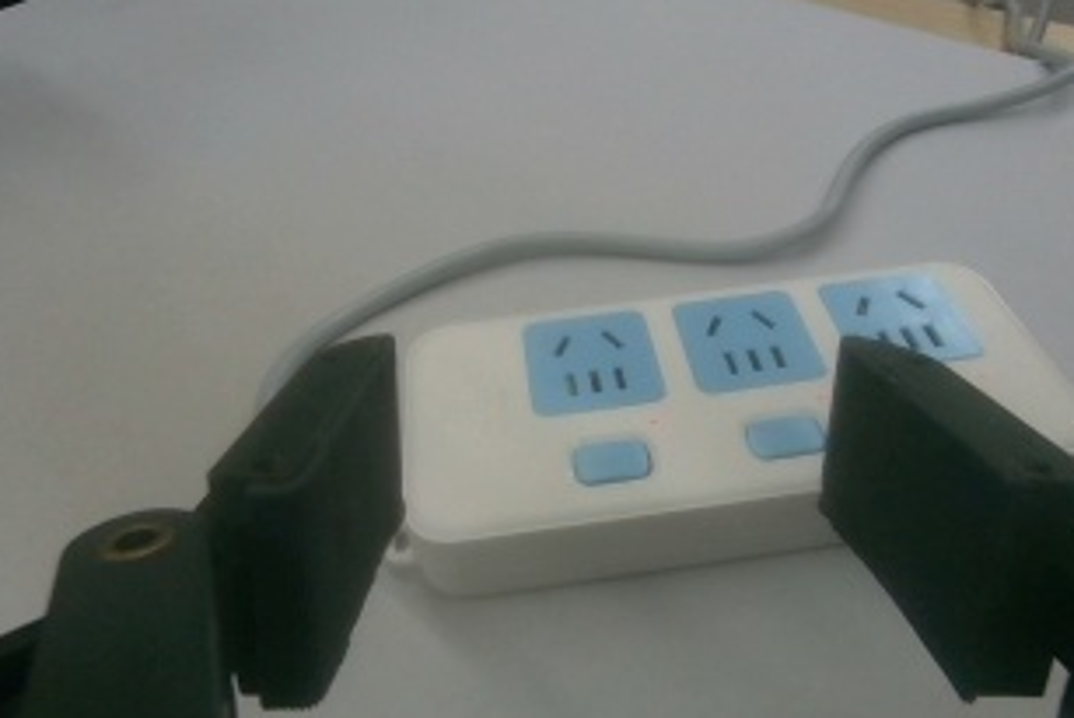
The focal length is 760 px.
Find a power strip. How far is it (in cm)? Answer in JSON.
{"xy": [617, 425], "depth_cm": 18.7}
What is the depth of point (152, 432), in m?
0.234
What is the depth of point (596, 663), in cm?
17.6
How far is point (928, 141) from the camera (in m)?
0.316
